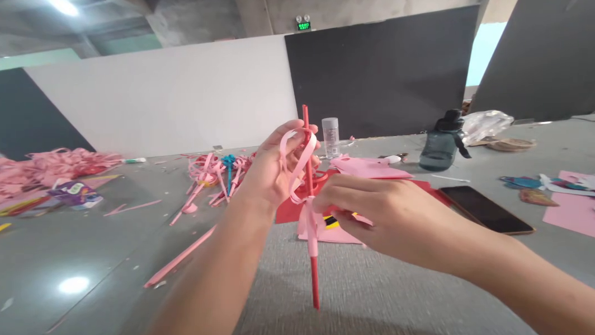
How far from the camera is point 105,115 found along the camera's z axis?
3.883 feet

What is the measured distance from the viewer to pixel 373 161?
0.616m

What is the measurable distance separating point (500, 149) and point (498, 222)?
18.53 inches

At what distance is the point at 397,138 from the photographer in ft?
2.747

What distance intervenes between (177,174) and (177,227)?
449mm

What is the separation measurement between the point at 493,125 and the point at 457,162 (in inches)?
10.30

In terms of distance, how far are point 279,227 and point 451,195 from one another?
42.7 cm

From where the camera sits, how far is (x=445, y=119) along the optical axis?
0.440 meters

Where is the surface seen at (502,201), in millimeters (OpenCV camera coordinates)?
(467, 101, 367)

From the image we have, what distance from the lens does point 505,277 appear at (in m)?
0.103

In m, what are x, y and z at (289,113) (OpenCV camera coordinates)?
(-0.038, -0.351, 0.882)

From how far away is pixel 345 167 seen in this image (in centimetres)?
60.1

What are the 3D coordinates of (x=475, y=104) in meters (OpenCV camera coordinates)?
(0.767, -0.358, 0.712)

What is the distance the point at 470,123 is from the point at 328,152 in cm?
54.9

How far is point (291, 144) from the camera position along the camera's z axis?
22.5cm

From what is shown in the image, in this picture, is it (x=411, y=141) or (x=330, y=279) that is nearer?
(x=330, y=279)

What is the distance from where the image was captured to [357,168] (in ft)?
1.870

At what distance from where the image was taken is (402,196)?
0.413ft

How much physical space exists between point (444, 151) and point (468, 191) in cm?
16.0
